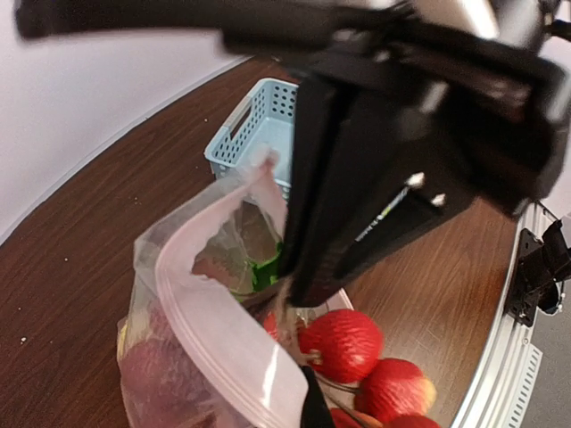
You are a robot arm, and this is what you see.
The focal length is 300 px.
Query: Which is further into the scene, the point at (119,286) or the point at (302,268)?
Result: the point at (119,286)
Query: Where along the depth axis is the point at (337,268), counting from the camera?
Result: 10.9 cm
Query: I need the actual distance from the point at (346,83) to the point at (126,179), not the on-screen one.
Result: 45.7 cm
